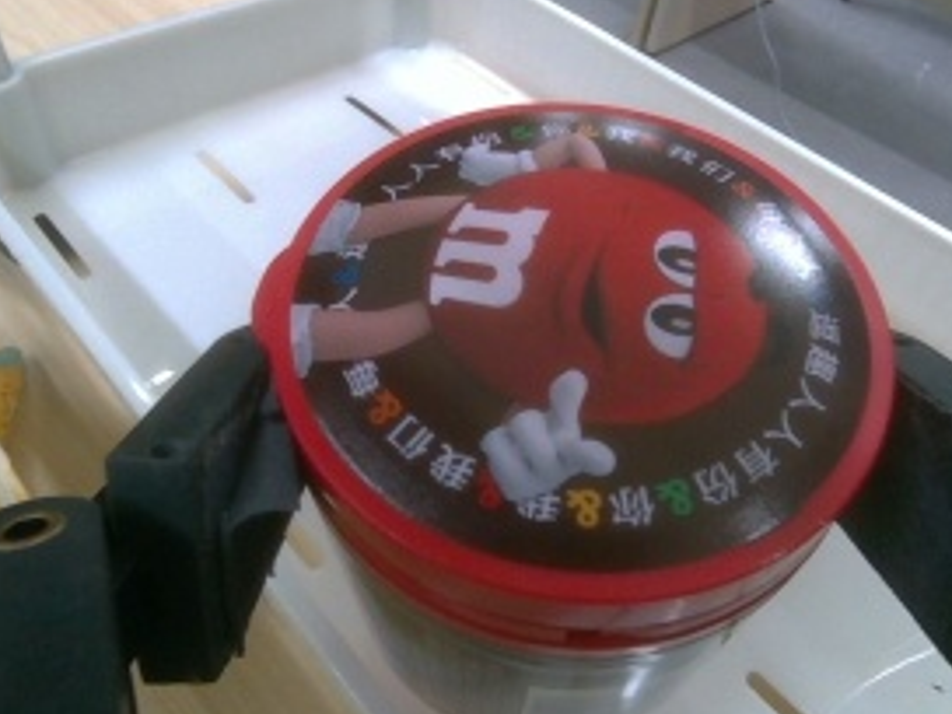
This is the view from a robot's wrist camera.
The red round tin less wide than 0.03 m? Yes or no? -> No.
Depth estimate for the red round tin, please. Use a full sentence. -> The z-distance from the camera to the red round tin is 0.082 m.
